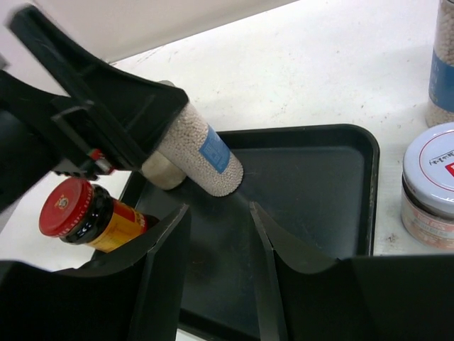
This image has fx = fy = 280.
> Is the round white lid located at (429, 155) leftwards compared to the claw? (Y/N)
N
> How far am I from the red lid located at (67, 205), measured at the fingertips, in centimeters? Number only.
19.5
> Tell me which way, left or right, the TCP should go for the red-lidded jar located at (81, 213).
left
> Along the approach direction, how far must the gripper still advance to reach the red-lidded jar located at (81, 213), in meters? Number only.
0.060
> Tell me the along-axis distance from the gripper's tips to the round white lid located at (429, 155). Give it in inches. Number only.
1.6
